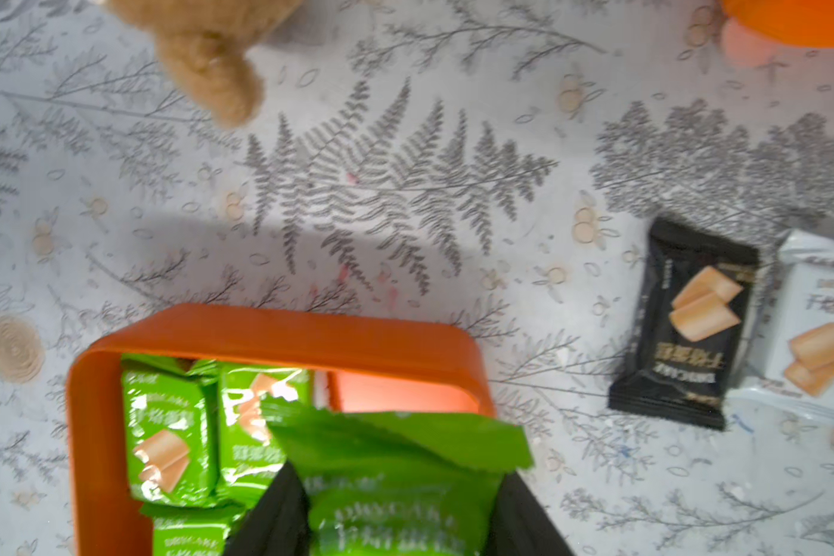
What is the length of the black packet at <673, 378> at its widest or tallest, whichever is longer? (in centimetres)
approximately 8.5 cm
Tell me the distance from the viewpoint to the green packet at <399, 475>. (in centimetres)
approximately 7.6 cm
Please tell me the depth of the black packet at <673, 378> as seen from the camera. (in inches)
approximately 7.4 in
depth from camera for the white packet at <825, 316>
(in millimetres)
approximately 180 mm
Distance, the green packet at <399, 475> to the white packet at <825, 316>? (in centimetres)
approximately 21.9 cm
